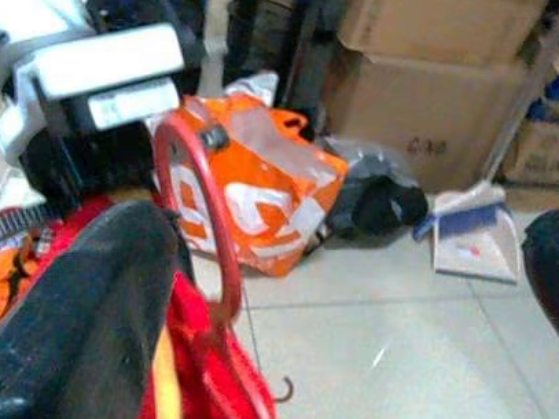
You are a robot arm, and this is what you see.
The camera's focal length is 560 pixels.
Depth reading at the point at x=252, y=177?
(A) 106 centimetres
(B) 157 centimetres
(A)
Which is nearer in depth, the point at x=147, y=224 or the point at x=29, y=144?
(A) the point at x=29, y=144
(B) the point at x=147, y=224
(B)
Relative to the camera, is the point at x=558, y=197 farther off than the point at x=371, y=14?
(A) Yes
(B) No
(A)
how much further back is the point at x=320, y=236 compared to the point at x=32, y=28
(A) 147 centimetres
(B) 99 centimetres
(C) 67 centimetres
(B)
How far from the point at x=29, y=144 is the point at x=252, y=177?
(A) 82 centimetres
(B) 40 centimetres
(A)
